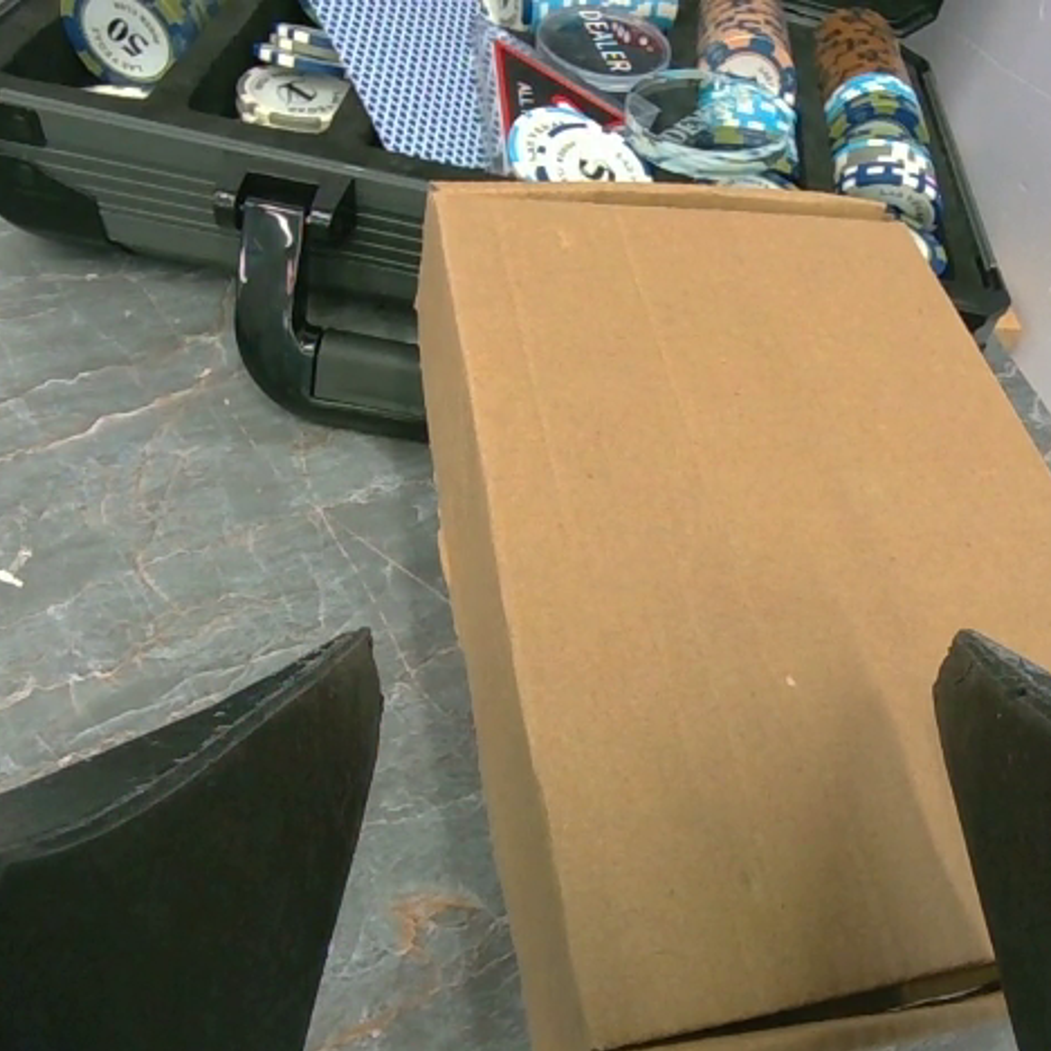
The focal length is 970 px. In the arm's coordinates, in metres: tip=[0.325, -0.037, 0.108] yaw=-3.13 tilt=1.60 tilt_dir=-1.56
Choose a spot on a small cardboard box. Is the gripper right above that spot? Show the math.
Small cardboard box: pixel (753, 504)
Going straight down, the gripper lands at: (642, 690)
Gap right in the picture ≈ 0.022 m
Gap up in the picture ≈ 0.047 m
Picture right, in the arm's axes = (cos(yaw), sin(yaw)) = (cos(-3.13), sin(-3.13)) = (-1.000, -0.012)
Picture up, in the arm's axes = (-sin(yaw), cos(yaw)) = (0.012, -1.000)
Move = gap right × picture right + gap up × picture up = 0.022 × (-1.000, -0.012) + 0.047 × (0.012, -1.000) = (-0.021, -0.047) m
Target = tip + move = (0.325, -0.037) + (-0.021, -0.047) = (0.304, -0.084) m
Distance to move = √((-0.021)² + (-0.047)²) = 0.051 m
Lined up (within 0.02 m)? 0.051 ≥ 0.02, so no
